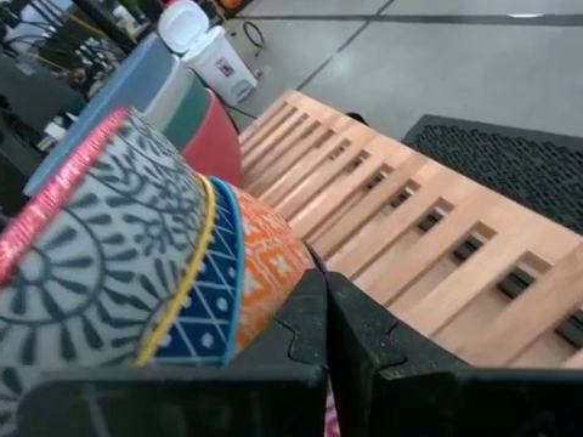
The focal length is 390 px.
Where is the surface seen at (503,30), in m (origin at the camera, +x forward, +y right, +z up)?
(1.819, 0.981, 0.869)

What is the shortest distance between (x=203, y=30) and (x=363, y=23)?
50.71 inches

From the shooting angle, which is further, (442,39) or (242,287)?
(442,39)

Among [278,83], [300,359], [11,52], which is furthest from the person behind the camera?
[278,83]

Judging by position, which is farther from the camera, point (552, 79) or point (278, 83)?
point (278, 83)

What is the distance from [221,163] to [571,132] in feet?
4.596

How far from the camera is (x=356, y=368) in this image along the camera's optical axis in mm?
70

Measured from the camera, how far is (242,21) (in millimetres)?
4666

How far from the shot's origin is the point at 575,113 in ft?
4.327

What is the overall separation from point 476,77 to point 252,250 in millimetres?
1931

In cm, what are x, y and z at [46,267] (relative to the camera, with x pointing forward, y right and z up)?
(7.3, -4.6, -0.9)

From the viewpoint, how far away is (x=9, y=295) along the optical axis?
0.223ft

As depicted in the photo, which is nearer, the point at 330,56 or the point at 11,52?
the point at 11,52

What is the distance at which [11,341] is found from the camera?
0.068m

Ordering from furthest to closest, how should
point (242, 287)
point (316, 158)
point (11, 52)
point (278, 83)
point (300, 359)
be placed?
point (278, 83) → point (11, 52) → point (316, 158) → point (242, 287) → point (300, 359)

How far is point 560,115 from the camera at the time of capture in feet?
4.425

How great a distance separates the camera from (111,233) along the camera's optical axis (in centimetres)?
8.1

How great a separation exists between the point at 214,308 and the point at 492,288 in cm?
12.3

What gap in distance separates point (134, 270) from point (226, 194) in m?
0.040

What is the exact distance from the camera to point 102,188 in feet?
0.275

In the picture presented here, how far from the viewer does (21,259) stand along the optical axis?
7.0 centimetres

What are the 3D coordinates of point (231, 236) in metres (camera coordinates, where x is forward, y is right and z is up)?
(0.105, -0.016, -0.005)

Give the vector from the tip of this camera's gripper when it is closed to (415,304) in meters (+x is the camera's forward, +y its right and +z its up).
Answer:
(0.062, 0.044, -0.018)

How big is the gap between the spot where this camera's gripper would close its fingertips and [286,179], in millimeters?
207

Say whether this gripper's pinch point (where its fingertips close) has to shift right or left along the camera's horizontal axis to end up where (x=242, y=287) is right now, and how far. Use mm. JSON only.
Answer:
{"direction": "left", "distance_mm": 22}

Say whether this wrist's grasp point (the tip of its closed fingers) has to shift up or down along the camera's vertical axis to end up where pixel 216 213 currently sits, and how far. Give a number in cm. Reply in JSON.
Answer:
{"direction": "up", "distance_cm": 2.1}

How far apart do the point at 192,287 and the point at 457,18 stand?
8.164 feet
